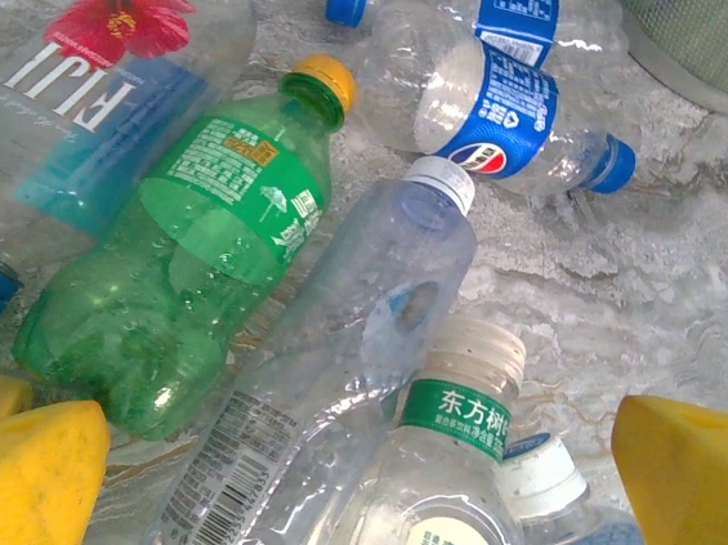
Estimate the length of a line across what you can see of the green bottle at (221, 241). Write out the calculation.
Real size ≈ 5.6 cm
Edges: (138, 186), (279, 280)
Apparent size = √((279 − 138)² + (280 − 186)²) = 169 px
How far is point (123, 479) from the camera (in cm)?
17.7
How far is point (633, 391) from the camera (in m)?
0.26
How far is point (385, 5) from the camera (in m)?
0.24
